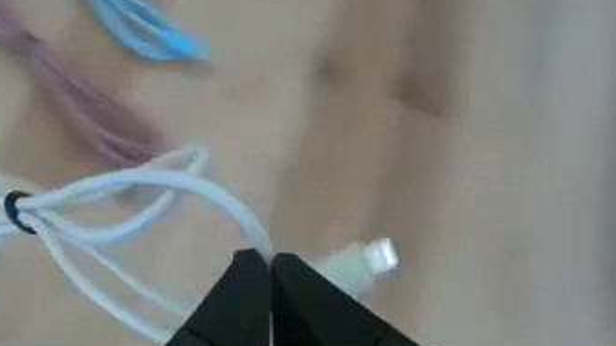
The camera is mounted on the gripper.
### Which is nearer in depth, the surface at [107, 299] or the surface at [455, 63]?
The surface at [107, 299] is in front.

### What's the distance from my viewpoint to the surface at [312, 55]? A rough figure will do.
Looks like 13 in.

### nearer the camera? the surface at [373, 2] or the surface at [81, 302]
the surface at [81, 302]

### please estimate depth for the surface at [120, 244]
A rough figure will do.
The camera is 10 in from the surface at [120, 244].

